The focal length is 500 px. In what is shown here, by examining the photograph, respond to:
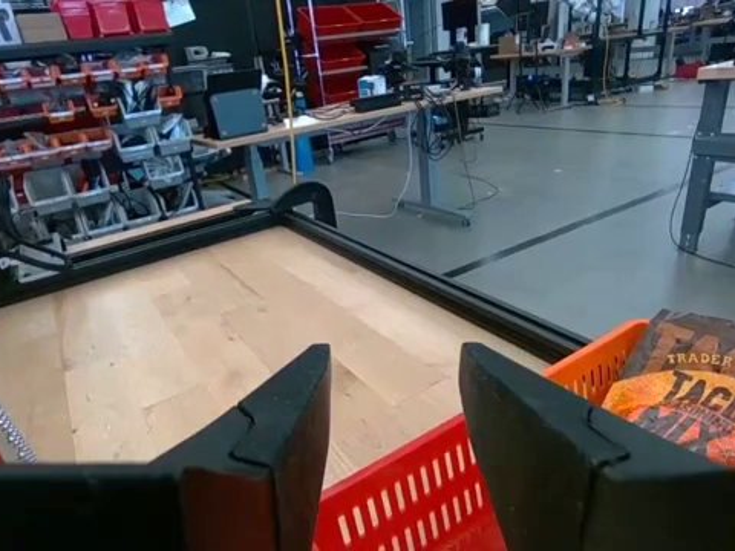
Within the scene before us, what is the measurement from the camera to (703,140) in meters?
2.23

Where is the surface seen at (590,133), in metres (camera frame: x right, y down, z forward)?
(2.186, -1.395, 4.958)

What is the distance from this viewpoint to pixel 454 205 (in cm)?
335.9

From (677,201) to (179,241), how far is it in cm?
319.2

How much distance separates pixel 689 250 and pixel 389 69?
1879 mm

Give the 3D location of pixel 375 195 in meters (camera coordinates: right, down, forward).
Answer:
(0.058, -0.620, 3.834)

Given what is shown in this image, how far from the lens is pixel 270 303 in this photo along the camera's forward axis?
481mm

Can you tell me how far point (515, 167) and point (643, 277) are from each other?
210.5 centimetres

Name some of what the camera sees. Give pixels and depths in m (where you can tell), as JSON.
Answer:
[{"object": "taco seasoning packet", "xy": [711, 381], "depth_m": 0.247}, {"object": "orange tray", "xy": [467, 458]}]

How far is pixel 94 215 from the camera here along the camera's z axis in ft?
6.50

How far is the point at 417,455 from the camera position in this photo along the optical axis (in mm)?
214

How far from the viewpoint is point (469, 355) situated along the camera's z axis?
0.10 meters

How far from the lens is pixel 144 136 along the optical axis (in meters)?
2.00

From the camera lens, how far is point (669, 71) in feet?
19.93

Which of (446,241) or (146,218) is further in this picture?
(446,241)

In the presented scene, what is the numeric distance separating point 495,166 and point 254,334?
409.6 cm

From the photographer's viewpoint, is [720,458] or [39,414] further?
[39,414]

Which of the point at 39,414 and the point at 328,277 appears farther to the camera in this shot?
the point at 328,277
